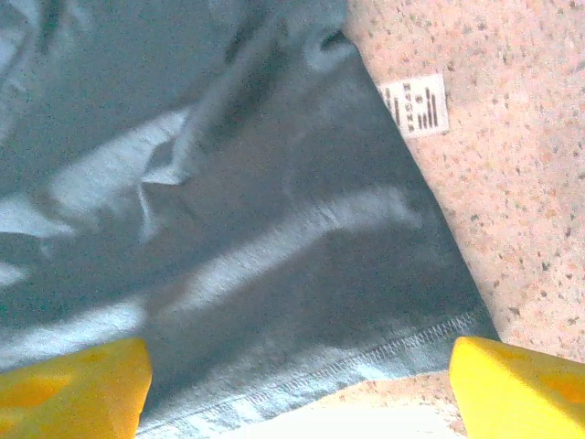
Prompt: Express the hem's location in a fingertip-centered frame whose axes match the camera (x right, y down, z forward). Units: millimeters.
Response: (33, 30, 77)

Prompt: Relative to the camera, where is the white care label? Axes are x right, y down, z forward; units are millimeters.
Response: (59, -57, 171)

